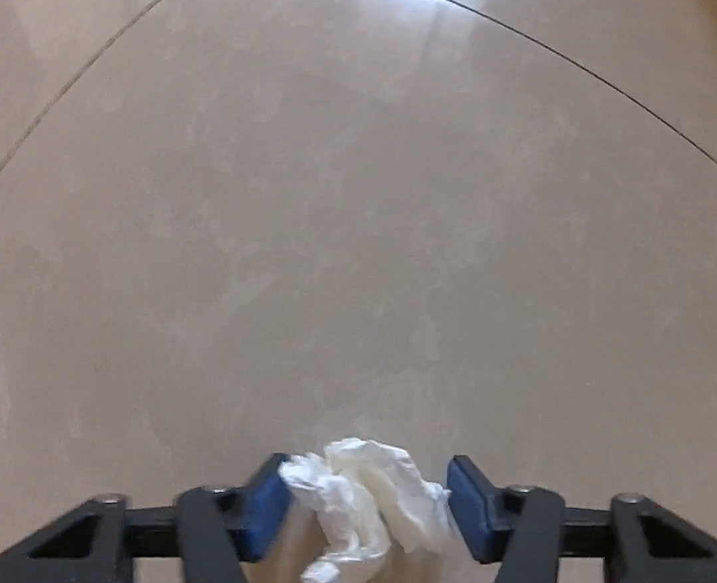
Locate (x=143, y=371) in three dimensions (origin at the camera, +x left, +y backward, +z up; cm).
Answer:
(7.2, -15.5, -2.5)

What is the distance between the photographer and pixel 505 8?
27.1 cm

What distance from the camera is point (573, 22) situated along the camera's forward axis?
286mm

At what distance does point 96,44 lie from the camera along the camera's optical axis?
0.665 feet

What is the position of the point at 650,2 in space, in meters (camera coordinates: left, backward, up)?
(-0.265, -0.348, 0.282)

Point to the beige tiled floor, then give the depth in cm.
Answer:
(378, 200), 19.5 cm

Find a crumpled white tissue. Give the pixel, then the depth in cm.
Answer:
[370, 500], 12.5 cm

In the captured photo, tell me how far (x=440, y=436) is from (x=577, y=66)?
9.49 inches

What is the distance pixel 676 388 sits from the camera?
195 millimetres

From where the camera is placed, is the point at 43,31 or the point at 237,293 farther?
the point at 43,31

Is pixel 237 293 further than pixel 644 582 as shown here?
Yes

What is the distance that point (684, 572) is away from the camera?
2.20 inches

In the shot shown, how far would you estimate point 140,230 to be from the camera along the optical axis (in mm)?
173

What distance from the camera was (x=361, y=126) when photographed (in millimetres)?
208

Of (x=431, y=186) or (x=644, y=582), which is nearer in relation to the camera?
(x=644, y=582)

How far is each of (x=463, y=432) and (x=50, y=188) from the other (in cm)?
18.8

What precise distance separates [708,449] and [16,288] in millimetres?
310

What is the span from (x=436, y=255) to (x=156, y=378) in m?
0.112

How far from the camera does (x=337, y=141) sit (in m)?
0.202
